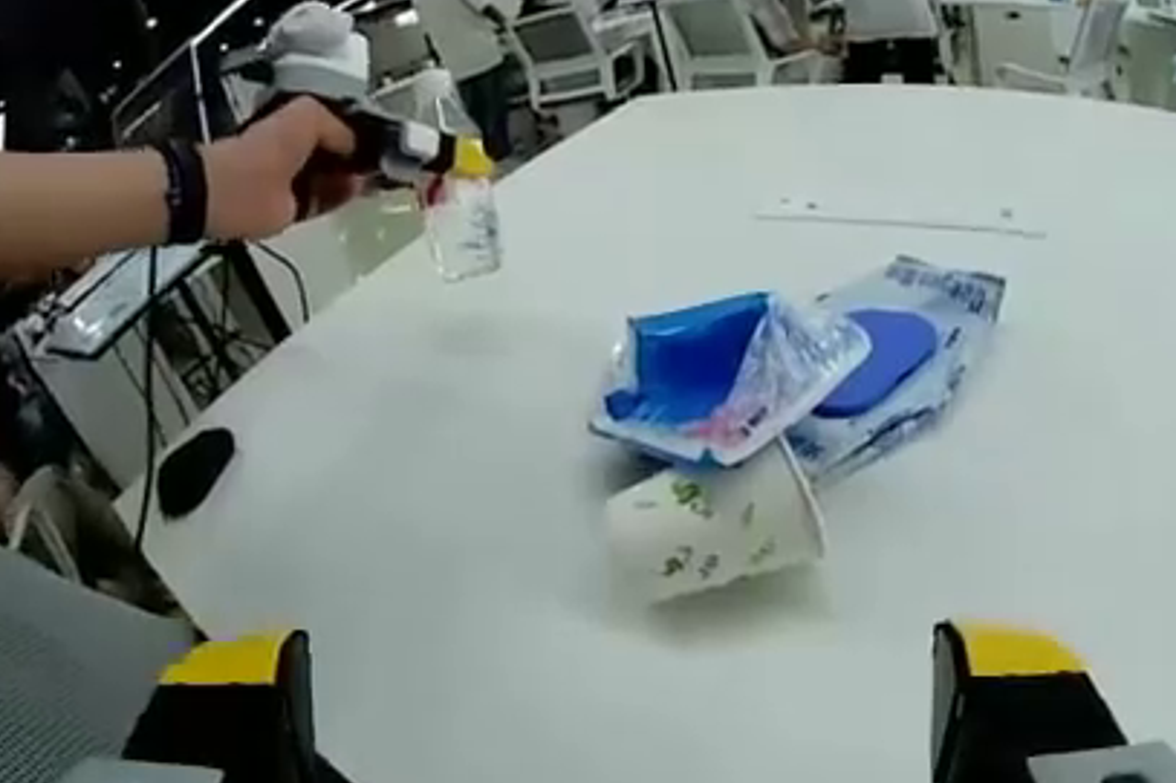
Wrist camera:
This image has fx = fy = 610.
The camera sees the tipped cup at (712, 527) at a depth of 9 in.
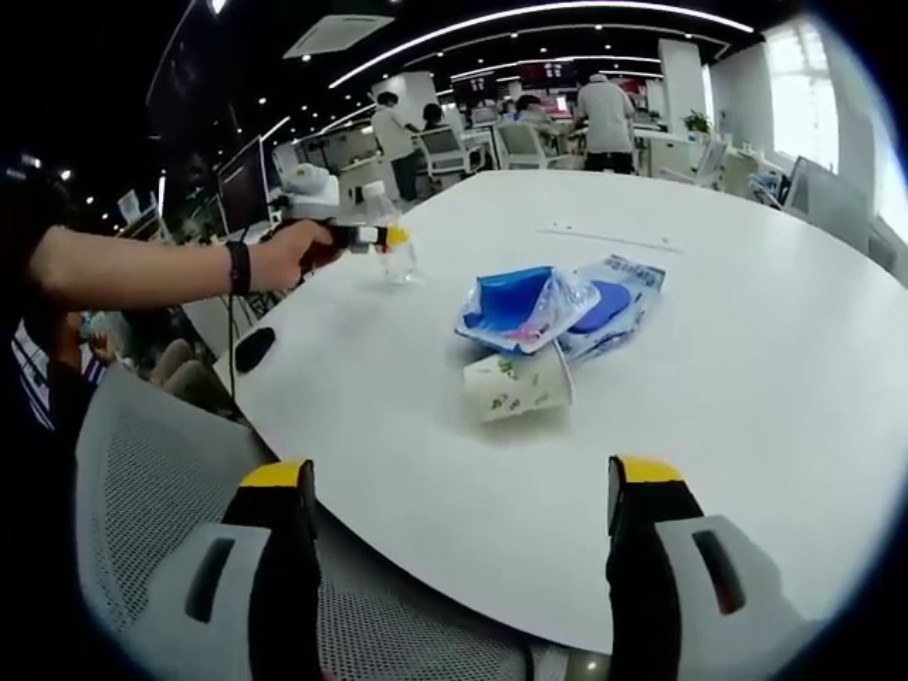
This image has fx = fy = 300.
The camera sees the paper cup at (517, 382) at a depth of 9 in.
